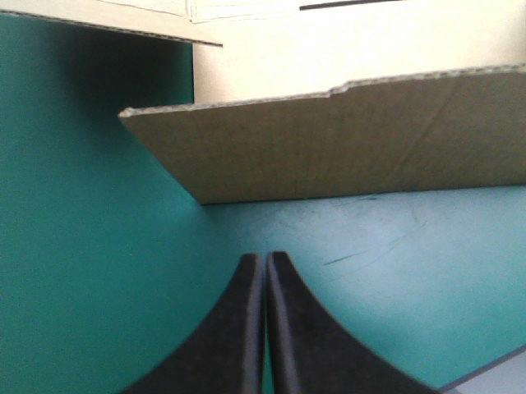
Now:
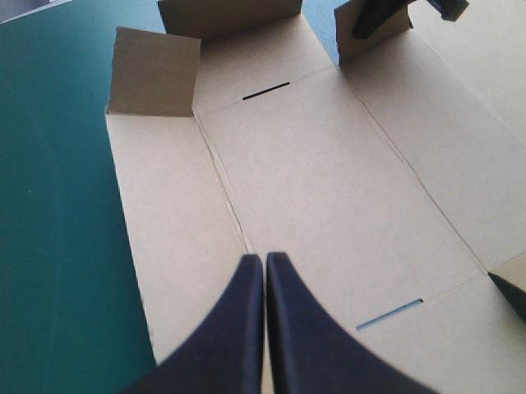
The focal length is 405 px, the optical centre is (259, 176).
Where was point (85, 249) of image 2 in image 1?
out of view
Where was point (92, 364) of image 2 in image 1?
out of view
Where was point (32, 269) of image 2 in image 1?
out of view
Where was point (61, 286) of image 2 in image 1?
out of view
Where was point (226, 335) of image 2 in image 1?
on the gripper
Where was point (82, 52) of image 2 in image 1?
out of view
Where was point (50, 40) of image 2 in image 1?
out of view
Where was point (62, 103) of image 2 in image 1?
out of view
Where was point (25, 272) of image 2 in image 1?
out of view
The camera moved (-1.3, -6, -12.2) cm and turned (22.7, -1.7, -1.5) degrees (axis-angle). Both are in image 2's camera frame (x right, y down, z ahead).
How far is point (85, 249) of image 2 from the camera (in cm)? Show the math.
Same point in image 1: out of view, so can't triangulate
Depth ≈ 38.1 cm
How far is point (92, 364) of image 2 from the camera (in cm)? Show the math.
Same point in image 1: out of view, so can't triangulate
Depth ≈ 32.3 cm
